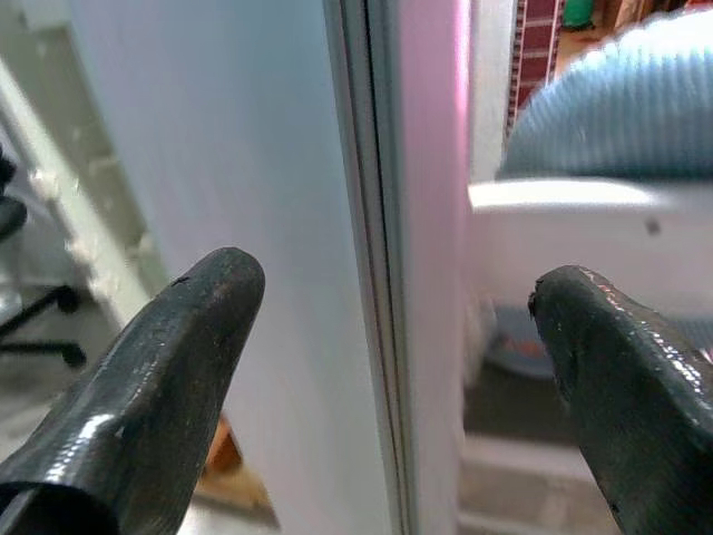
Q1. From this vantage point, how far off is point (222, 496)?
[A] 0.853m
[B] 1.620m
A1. A

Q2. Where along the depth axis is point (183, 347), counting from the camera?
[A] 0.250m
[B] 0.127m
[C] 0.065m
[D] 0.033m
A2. C

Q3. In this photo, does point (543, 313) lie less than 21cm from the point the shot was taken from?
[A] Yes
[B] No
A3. A

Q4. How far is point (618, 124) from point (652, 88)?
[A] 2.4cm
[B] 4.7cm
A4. A

